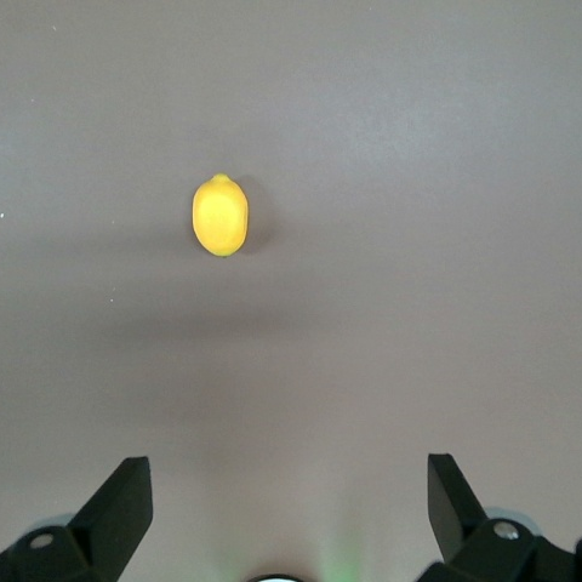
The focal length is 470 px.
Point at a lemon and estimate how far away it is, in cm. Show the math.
Position in the image: (218, 199)
Edge pixels: (220, 173), (220, 255)
Span in pixels = 255 − 173 = 82 px
Actual span ≈ 8.9 cm
Distance from the camera = focal length × actual span ÷ span in pixels = 470 × 8.9 ÷ 82 = 51.0 cm
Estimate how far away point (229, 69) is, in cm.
51.9
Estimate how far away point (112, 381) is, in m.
0.611
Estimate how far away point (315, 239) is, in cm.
56.8
